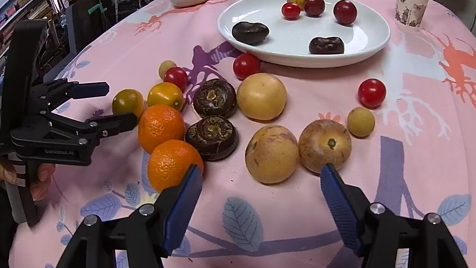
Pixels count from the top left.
### What camera-frame translation would place the white plate at pixel column 285, row 46 exactly where the tan fruit at pixel column 272, row 151 is (left/right, up/down, forward/back)?
left 2.4 centimeters, then down 11.3 centimeters, then back 13.6 centimeters

### Is a finger opening of 2 centimeters too small for the tan fruit at pixel column 272, row 151? (Y/N)
Y

